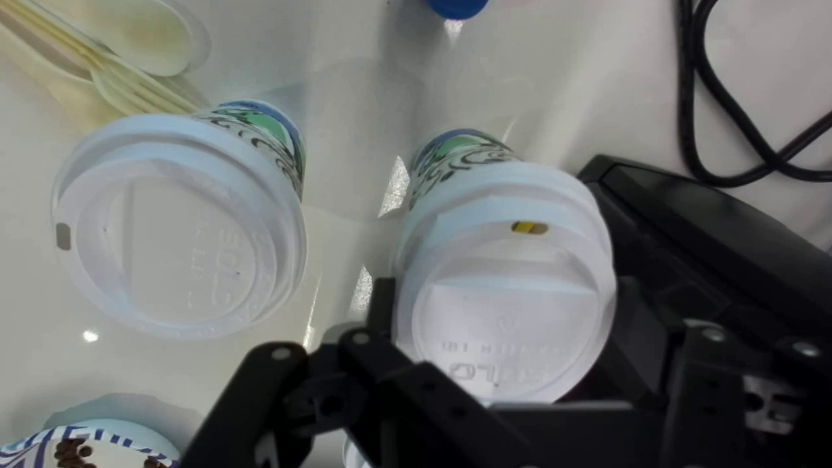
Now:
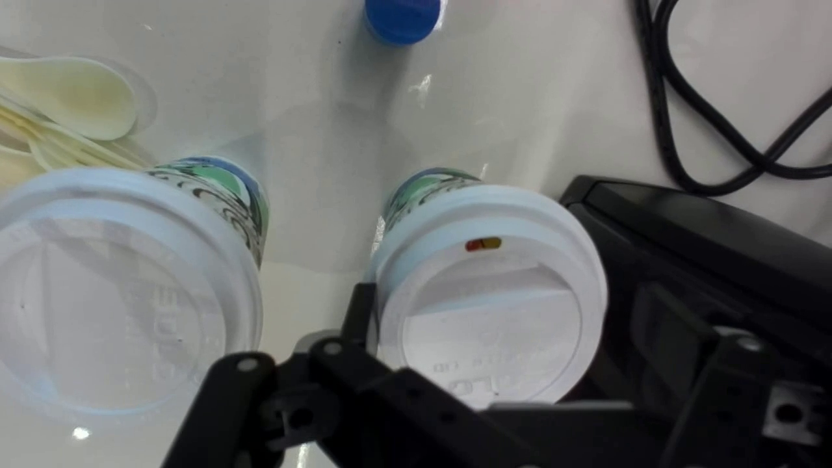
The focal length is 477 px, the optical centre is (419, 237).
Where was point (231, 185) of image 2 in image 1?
[279, 134]
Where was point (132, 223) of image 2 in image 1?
[207, 170]
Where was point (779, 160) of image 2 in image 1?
[790, 160]
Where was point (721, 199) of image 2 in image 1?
[730, 191]
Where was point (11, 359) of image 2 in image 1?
[95, 273]
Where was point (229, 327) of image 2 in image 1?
[279, 266]
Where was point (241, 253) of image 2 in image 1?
[293, 203]
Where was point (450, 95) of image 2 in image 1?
[487, 65]
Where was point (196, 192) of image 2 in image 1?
[254, 142]
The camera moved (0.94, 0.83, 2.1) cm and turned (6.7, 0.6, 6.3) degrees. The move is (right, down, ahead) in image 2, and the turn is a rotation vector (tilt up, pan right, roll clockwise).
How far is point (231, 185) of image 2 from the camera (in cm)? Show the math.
In image 1: (279, 134)
Lens distortion: small
Corrected for the turn = (279, 134) rotated by (-6.7, -0.6, -6.3) degrees = (269, 207)
Parallax in x = 269 - 231 = 38 px
Pixels from centre = 269 - 419 = -150 px
Depth = (focal length * move right - pixels from centre * move ahead) / parallax = (477 * 0.94 - (-150) * 2.1) / 38 = (448.38 - (-315)) / 38 = 763.38 / 38 = 20.1 cm
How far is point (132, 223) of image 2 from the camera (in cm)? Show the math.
In image 1: (207, 170)
Lens distortion: small
Corrected for the turn = (207, 170) rotated by (-6.7, -0.6, -6.3) degrees = (199, 250)
Parallax in x = 199 - 132 = 67 px
Pixels from centre = 199 - 419 = -220 px
Depth = (focal length * move right - pixels from centre * move ahead) / parallax = (477 * 0.94 - (-220) * 2.1) / 67 = (448.38 - (-462)) / 67 = 910.38 / 67 = 13.6 cm
